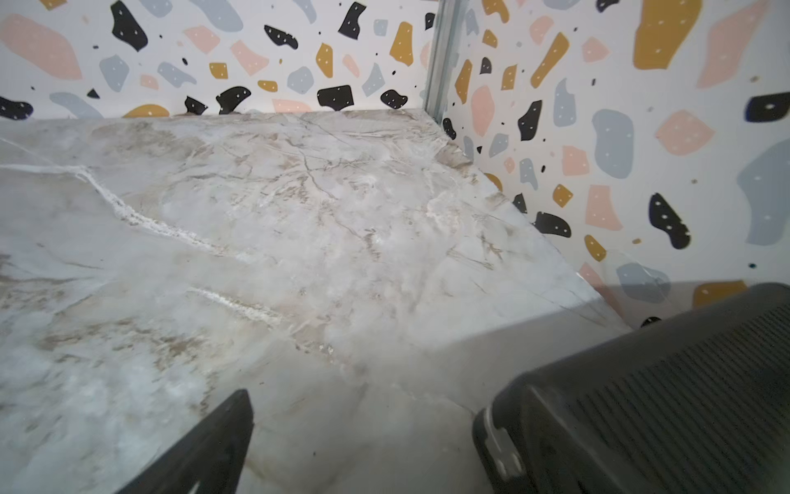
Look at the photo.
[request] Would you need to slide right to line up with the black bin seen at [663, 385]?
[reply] yes
